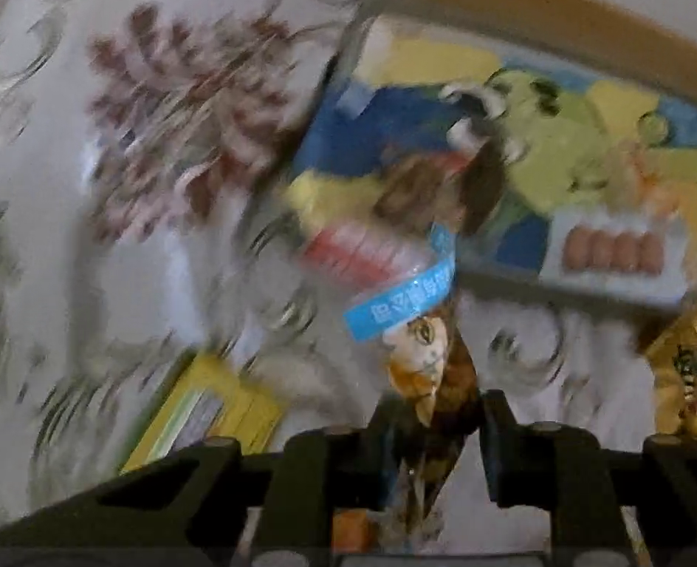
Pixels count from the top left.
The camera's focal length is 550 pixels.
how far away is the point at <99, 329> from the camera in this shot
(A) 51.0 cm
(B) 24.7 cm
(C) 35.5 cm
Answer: (B)
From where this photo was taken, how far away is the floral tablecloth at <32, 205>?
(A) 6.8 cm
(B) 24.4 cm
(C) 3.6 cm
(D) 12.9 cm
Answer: (B)
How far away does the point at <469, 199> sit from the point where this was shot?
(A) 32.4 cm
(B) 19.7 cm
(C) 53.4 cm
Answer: (A)
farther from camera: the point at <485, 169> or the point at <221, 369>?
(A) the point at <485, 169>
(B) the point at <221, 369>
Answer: (A)
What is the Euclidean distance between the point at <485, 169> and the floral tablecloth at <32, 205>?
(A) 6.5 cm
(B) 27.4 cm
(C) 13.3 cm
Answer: (B)
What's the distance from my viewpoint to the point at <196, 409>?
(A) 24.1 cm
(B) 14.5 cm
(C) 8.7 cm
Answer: (A)
